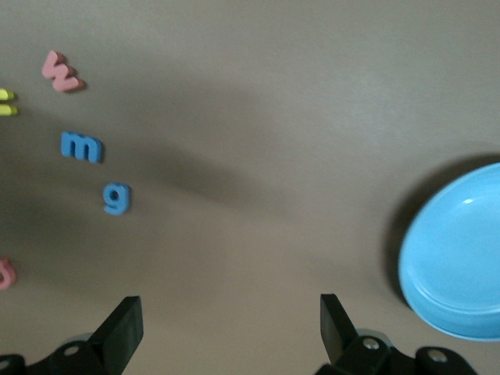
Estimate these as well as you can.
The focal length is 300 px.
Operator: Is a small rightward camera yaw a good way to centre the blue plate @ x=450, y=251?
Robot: Yes.
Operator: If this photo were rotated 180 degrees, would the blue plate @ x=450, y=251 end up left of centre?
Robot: Yes.
